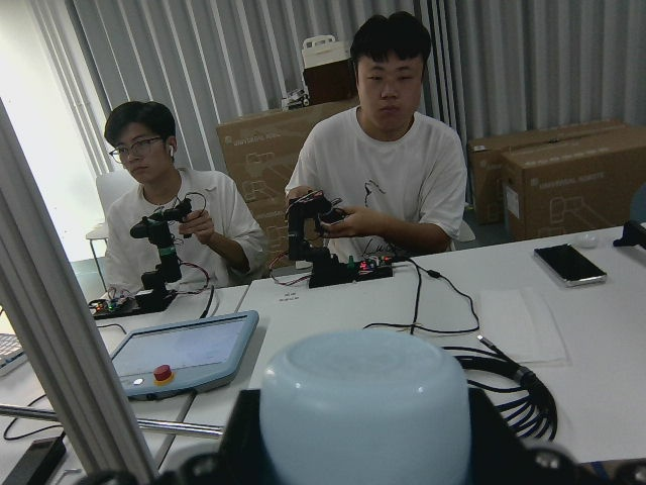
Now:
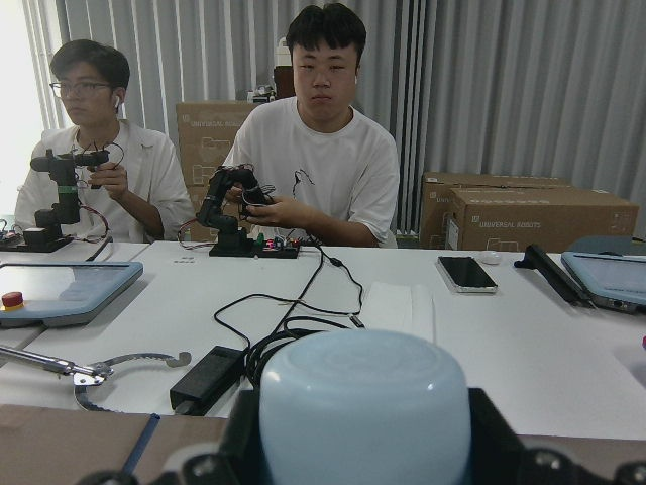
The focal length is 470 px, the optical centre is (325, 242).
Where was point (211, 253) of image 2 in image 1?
[310, 285]
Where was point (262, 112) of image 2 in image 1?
[323, 130]
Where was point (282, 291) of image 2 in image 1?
[394, 316]
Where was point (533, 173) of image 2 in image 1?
[582, 118]
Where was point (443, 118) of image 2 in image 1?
[479, 83]
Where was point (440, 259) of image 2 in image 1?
[537, 251]
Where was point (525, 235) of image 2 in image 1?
[590, 189]
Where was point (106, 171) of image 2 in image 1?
[194, 220]
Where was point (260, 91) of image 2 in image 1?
[293, 97]
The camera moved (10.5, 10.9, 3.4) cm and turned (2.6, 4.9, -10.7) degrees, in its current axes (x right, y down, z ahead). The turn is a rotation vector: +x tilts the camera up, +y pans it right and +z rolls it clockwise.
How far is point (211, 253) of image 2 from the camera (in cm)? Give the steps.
In image 1: (310, 285)
Lens distortion: small
With the camera's turn undone = (310, 285) rotated by (-2.6, -4.9, 10.7) degrees = (260, 300)
Disparity in x = 260 − 211 = 49 px
Pixels from centre = 260 − 325 = -65 px
Depth = (focal length × move right − pixels from centre × move ahead) ÷ disparity = (470 × 10.5 − (-65) × 3.4) ÷ 49 = (4935 − (-221)) ÷ 49 = 5156 ÷ 49 = 105.2 cm
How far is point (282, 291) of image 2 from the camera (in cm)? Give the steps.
In image 1: (394, 316)
Lens distortion: small
With the camera's turn undone = (394, 316) rotated by (-2.6, -4.9, 10.7) degrees = (337, 345)
Disparity in x = 337 − 282 = 55 px
Pixels from centre = 337 − 325 = 12 px
Depth = (focal length × move right − pixels from centre × move ahead) ÷ disparity = (470 × 10.5 − 12 × 3.4) ÷ 55 = (4935 − 40.8) ÷ 55 = 4894.2 ÷ 55 = 89.0 cm
